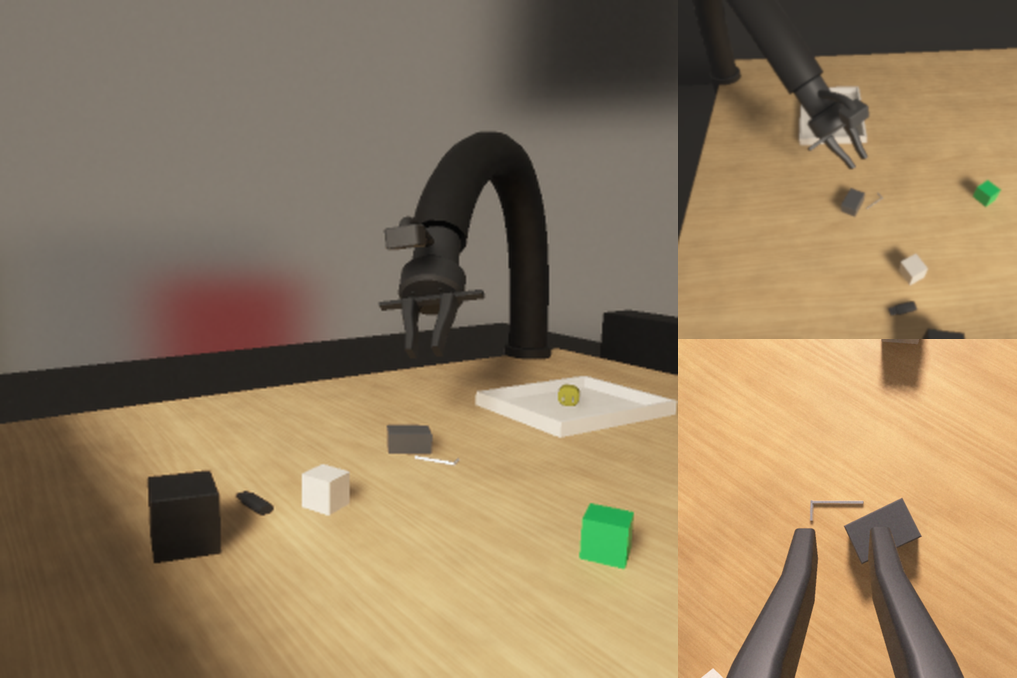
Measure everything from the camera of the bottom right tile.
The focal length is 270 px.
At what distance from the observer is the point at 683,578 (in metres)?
0.255

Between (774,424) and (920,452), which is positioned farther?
(774,424)

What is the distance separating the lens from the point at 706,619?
248mm

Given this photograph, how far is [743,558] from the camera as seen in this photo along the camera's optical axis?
24.7 centimetres

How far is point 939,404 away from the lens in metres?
0.227

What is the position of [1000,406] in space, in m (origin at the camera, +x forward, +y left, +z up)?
(0.220, -0.125, 0.083)

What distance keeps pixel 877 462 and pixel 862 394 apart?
0.205ft

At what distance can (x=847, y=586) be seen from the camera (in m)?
0.230

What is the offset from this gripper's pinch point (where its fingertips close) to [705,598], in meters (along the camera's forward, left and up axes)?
(0.134, 0.130, -0.068)

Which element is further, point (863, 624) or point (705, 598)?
point (705, 598)

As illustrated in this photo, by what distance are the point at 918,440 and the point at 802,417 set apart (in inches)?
4.15

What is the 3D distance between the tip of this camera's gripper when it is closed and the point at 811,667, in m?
0.168

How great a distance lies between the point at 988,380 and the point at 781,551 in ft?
0.745

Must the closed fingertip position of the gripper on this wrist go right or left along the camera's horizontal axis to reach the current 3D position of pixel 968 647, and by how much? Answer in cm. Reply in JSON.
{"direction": "right", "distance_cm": 9.7}

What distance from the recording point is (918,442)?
8.98 inches

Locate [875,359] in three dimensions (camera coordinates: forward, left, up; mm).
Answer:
(239, -25, 132)

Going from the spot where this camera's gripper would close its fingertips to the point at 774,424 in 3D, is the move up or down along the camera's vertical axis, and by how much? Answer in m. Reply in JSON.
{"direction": "up", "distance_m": 0.093}

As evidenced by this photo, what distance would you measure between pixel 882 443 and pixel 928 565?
0.110 meters

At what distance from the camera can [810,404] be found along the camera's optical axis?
0.806 ft

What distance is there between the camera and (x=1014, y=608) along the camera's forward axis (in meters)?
0.208

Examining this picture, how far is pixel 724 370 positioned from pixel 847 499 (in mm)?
175

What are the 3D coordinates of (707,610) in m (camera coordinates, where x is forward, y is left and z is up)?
(0.249, 0.129, -0.094)

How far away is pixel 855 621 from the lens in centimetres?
22.7

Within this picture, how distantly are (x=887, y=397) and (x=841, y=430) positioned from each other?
4.9cm
